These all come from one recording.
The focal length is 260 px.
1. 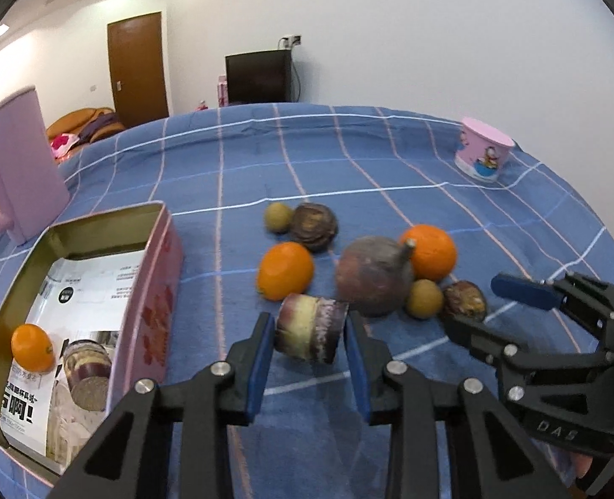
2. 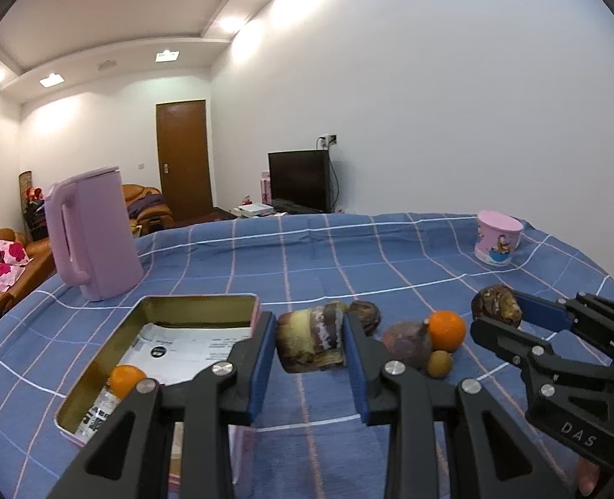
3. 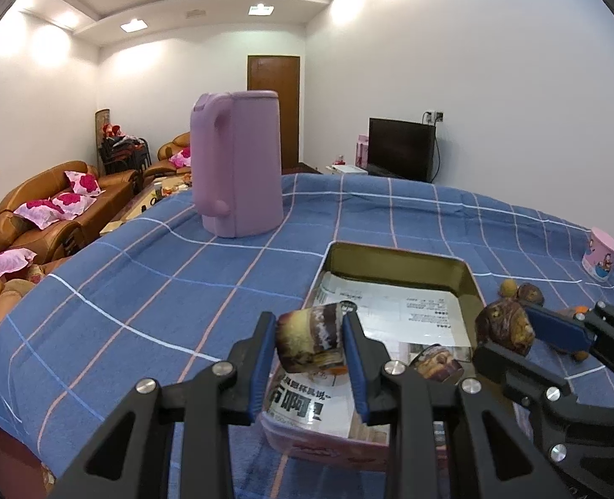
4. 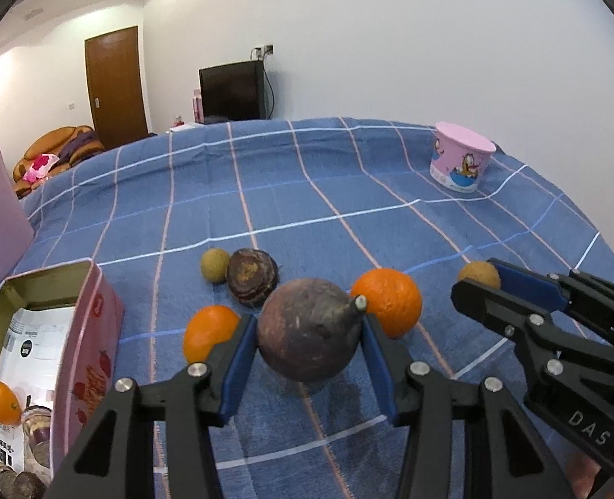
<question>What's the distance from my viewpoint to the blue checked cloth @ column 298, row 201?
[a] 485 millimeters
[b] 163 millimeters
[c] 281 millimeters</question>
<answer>[c] 281 millimeters</answer>
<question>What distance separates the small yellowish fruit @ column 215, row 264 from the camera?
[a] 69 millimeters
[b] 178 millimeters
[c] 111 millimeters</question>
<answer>[b] 178 millimeters</answer>
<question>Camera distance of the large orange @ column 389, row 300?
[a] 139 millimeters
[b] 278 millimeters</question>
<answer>[a] 139 millimeters</answer>
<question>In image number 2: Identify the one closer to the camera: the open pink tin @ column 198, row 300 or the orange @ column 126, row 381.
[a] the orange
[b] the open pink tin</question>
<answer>[a] the orange</answer>
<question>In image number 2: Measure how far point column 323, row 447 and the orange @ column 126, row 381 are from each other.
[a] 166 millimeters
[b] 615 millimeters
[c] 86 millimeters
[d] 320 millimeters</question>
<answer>[a] 166 millimeters</answer>
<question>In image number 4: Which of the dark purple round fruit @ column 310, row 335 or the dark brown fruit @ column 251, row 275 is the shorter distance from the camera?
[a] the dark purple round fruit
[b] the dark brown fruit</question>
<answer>[a] the dark purple round fruit</answer>
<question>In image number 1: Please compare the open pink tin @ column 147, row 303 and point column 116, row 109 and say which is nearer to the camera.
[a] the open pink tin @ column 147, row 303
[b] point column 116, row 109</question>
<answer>[a] the open pink tin @ column 147, row 303</answer>
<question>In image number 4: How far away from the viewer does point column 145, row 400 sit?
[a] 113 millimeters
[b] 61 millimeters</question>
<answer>[b] 61 millimeters</answer>
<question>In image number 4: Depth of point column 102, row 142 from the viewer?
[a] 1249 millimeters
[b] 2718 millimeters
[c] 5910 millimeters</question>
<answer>[b] 2718 millimeters</answer>
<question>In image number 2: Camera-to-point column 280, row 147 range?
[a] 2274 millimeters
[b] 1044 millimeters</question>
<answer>[a] 2274 millimeters</answer>
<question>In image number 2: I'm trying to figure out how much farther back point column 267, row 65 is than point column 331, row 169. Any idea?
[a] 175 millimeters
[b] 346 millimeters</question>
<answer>[b] 346 millimeters</answer>
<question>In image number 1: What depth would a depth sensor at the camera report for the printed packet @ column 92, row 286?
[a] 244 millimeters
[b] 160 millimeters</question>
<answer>[b] 160 millimeters</answer>
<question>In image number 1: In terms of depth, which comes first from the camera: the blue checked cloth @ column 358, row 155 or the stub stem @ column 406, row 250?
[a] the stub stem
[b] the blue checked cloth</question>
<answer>[a] the stub stem</answer>
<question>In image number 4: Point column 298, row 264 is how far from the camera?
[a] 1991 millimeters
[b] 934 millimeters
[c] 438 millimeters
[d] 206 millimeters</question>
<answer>[d] 206 millimeters</answer>
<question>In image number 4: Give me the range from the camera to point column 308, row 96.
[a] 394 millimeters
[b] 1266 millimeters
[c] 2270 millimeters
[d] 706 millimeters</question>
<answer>[b] 1266 millimeters</answer>
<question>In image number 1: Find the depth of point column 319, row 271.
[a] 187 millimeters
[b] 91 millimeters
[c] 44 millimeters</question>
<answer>[a] 187 millimeters</answer>
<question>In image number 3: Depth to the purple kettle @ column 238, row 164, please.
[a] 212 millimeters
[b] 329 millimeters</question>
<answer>[b] 329 millimeters</answer>
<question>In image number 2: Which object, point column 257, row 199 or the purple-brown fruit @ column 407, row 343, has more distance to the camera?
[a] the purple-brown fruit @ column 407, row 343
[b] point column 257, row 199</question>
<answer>[b] point column 257, row 199</answer>
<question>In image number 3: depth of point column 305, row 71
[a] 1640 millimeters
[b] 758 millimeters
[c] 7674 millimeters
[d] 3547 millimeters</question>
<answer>[d] 3547 millimeters</answer>
